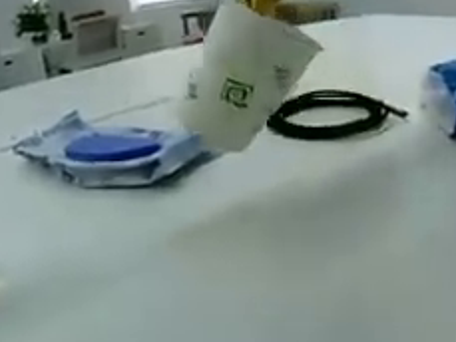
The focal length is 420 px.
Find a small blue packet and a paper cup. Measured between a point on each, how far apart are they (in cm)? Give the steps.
Small blue packet: pixel (96, 158), depth ≈ 38.1 cm
Paper cup: pixel (255, 60), depth ≈ 22.9 cm
Gap in the image plane ≈ 15.2 cm
Depth gap = 38.1 - 22.9 = 15.2 cm
Total distance = √(gap in the image plane² + depth gap²) = √(15.2² + 15.2²) = 21.5 cm
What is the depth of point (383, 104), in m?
0.45
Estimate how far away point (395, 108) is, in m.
0.44
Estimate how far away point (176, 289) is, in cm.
21.5
